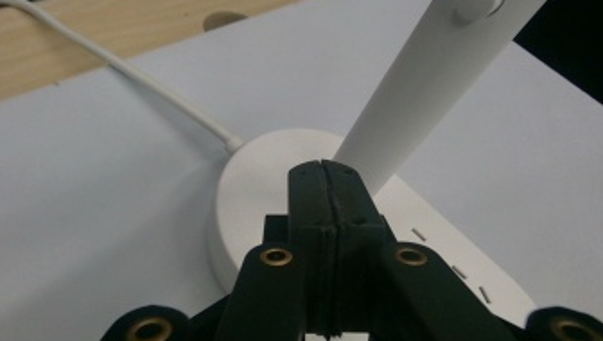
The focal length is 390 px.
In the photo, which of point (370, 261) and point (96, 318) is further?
point (96, 318)

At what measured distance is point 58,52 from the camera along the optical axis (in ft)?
0.80

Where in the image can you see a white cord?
(108,56)

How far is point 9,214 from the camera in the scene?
0.16 meters

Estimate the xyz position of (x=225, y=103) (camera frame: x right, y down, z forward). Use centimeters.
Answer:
(-4.7, -4.1, 23.8)

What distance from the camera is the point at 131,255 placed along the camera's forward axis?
16.8 cm

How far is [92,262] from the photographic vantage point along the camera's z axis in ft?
0.53

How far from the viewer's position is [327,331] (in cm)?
8.0

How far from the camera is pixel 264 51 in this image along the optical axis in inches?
10.95

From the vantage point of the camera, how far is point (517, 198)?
27.2 centimetres

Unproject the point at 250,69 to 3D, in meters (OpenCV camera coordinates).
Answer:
(-0.035, -0.069, 0.262)

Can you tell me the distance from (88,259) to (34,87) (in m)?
0.13

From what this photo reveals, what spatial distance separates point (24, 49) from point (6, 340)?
0.19 m

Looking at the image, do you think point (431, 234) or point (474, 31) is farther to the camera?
point (431, 234)

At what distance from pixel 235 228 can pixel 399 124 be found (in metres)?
0.08

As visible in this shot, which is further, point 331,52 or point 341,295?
point 331,52

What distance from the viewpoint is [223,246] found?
0.508 feet

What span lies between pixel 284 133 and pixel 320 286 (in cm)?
12.5
